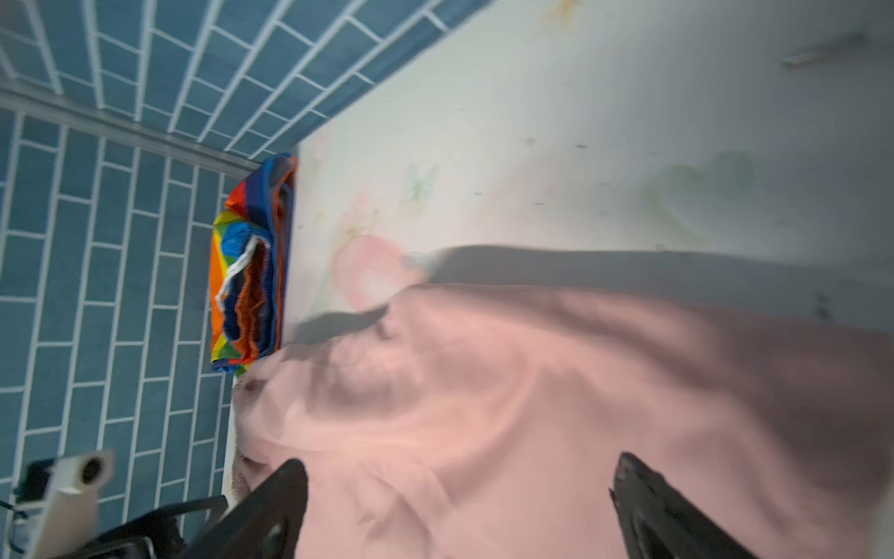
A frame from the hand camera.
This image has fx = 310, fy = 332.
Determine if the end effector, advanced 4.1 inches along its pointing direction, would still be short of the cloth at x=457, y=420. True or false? False
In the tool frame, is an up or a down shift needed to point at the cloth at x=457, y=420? Down
